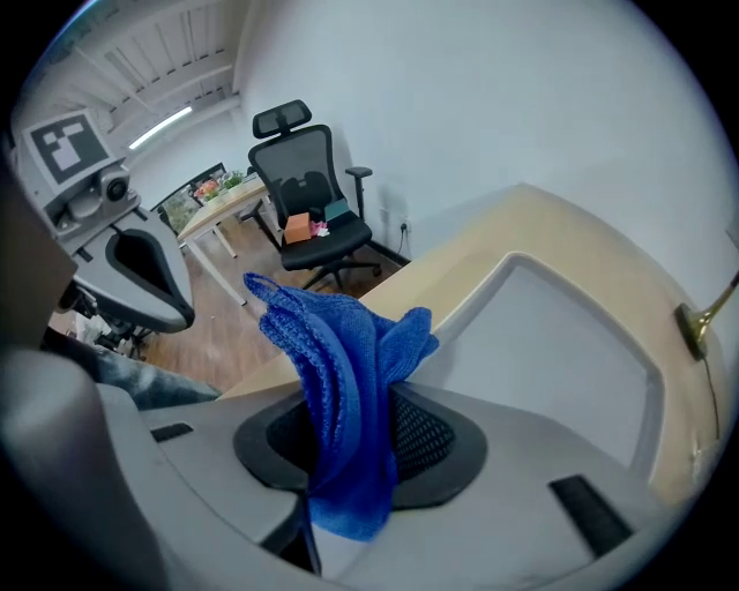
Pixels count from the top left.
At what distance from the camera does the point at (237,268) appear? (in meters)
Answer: About 1.725 meters
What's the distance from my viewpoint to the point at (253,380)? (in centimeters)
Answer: About 14.7 centimeters
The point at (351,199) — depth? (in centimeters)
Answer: About 117.8 centimeters
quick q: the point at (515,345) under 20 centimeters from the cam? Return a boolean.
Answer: True
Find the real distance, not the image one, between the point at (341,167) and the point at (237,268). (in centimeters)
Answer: About 155.8 centimeters
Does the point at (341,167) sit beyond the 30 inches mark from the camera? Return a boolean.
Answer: True
